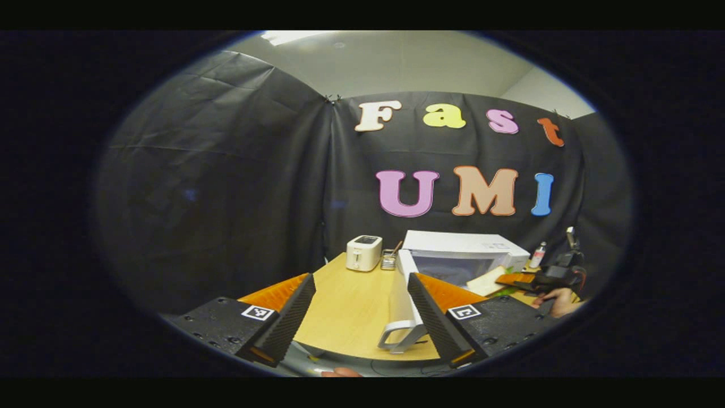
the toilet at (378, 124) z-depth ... not found
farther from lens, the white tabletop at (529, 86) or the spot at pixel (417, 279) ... not visible
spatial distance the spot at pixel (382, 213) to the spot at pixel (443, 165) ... 42.1 centimetres
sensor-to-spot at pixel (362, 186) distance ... 93.8 centimetres
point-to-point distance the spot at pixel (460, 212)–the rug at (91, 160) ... not found
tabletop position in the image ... (345, 306)
